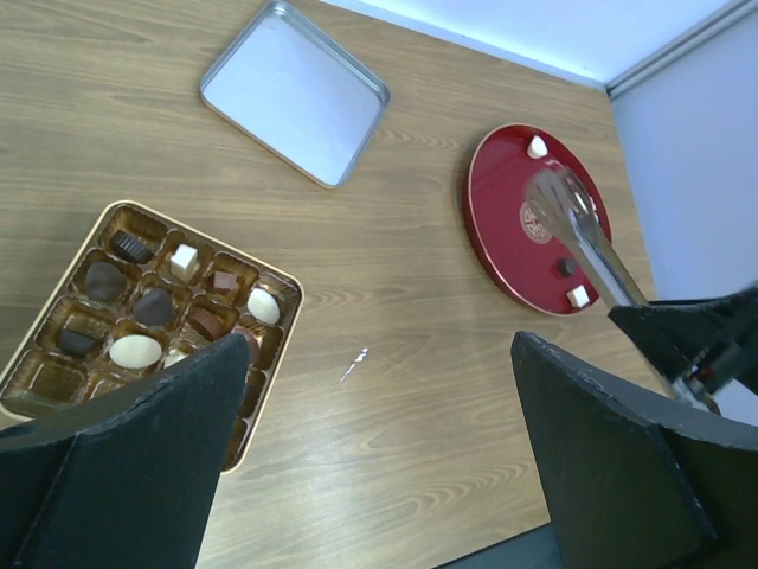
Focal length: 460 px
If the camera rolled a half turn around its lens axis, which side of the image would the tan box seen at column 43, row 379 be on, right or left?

right

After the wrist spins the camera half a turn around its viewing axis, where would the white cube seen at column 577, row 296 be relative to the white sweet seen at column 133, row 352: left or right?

left

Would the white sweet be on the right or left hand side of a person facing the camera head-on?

right

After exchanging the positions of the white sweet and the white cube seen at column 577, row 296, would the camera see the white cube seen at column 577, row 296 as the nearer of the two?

yes

